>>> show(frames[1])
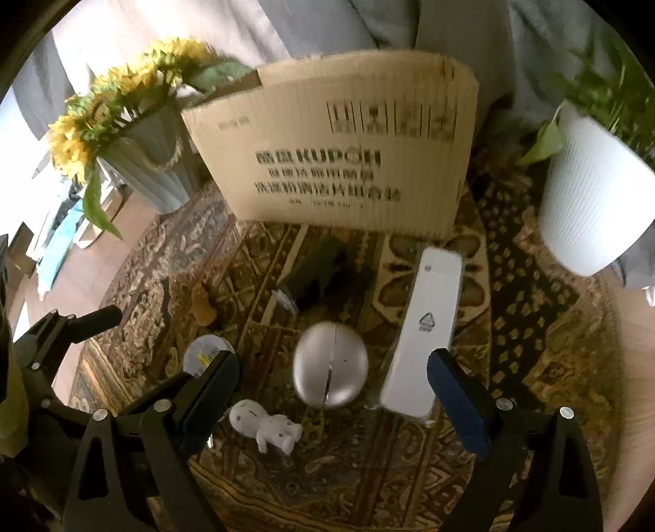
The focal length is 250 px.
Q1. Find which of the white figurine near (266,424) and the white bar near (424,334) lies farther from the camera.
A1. white bar

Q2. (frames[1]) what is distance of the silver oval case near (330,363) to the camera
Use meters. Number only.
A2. 0.155

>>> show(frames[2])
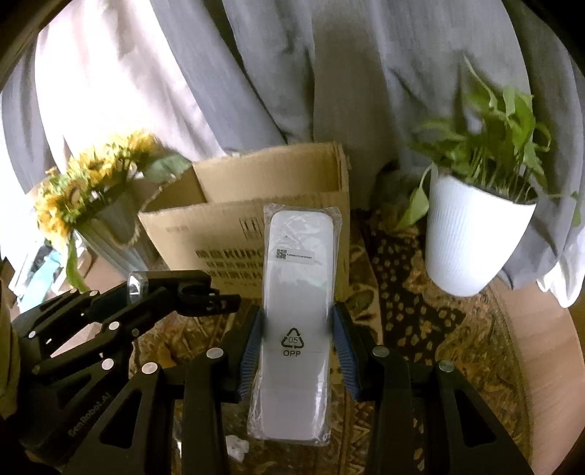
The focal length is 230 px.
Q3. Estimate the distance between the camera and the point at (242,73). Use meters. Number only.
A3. 0.227

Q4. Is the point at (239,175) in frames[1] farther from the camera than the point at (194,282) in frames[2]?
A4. Yep.

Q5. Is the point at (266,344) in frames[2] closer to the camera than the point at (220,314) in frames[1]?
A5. Yep.

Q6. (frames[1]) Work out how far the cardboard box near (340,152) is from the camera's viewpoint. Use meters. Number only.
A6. 0.161

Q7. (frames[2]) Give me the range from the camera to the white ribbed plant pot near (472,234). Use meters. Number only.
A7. 0.170

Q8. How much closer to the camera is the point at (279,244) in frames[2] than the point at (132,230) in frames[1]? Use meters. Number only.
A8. 0.223

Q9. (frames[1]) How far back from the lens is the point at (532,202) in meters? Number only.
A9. 0.225

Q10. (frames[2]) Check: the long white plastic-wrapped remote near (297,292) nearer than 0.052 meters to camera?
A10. Nope.

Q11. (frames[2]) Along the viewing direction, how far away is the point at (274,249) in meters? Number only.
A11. 0.118

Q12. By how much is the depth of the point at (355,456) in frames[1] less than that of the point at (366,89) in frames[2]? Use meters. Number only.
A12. 0.067

